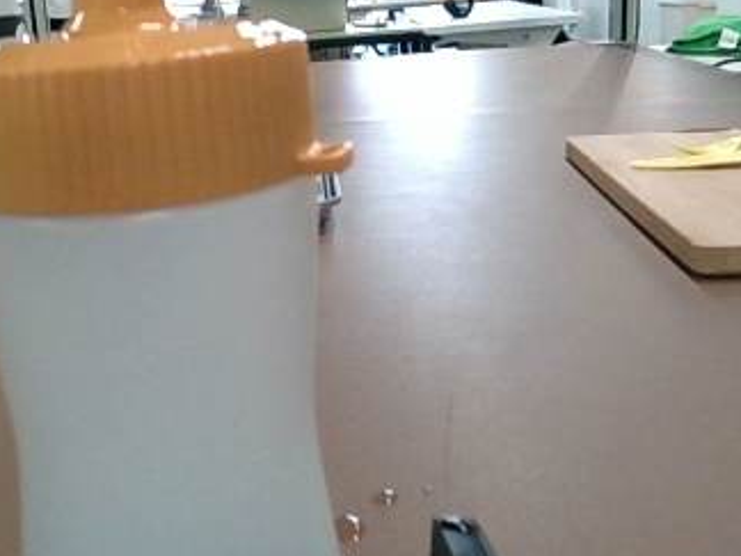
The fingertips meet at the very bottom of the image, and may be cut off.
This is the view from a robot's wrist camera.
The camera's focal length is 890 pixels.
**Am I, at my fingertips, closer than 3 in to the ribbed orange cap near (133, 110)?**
no

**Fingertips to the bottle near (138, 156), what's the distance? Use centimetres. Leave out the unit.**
8.9

